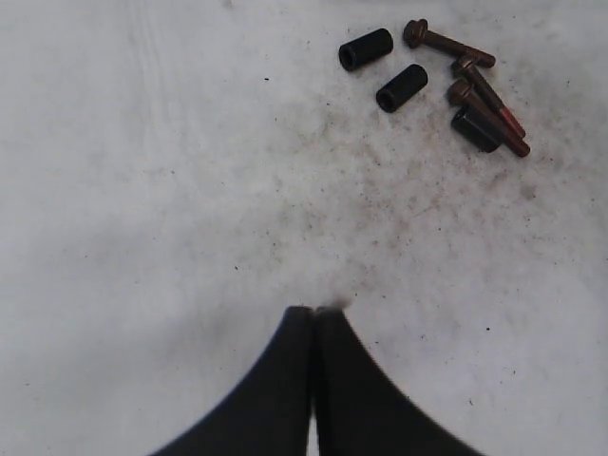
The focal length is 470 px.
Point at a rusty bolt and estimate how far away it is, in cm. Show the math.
Position in the image: (461, 94)
Opposite edges: (451, 86), (529, 146)
Apparent size = sqrt((529 - 451)^2 + (146 - 86)^2) = 98 px
True size: about 7.3 cm
Depth = focal length * true size / apparent size = 470 * 7.3 / 98 = 35.0 cm
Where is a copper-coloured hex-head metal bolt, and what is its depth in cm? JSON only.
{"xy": [416, 33], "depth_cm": 32.5}
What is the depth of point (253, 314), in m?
0.26
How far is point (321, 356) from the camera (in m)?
0.09
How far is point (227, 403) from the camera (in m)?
0.07
